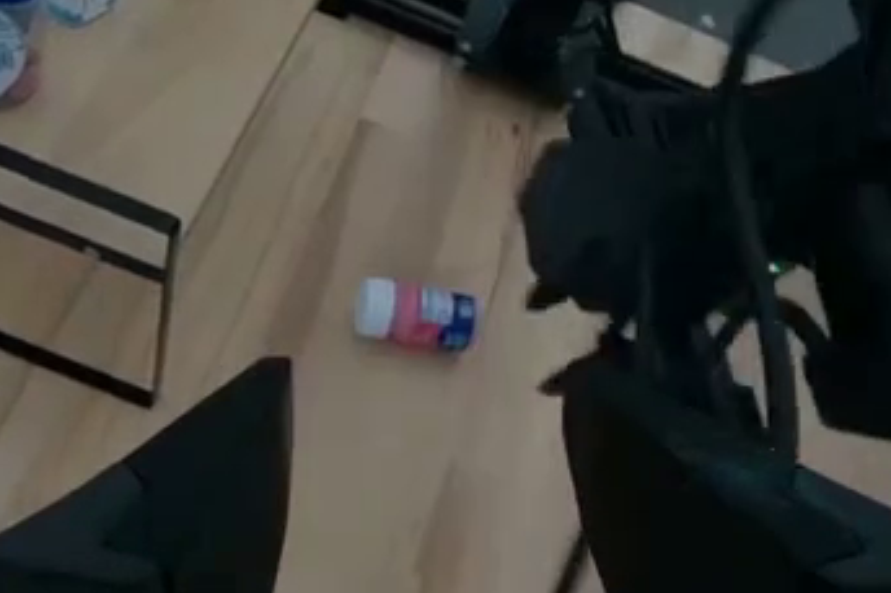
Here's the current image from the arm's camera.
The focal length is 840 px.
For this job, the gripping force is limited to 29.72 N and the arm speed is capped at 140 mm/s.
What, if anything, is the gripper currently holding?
The gripper is not holding anything.
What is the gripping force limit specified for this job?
The gripping force limit is 29.72 N.
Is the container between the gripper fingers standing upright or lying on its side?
Lying on its side
Judging by the image, how wide do you think the thing @ (415, 314) is? A rough figure will do. Say it as you would aloud.
Four centimetres
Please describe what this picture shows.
The picture shows a small pink and blue container with a white cap on a light wooden surface, with dark gripper fingers in the foreground, a black frame to the left and dark robotic equipment to the right.
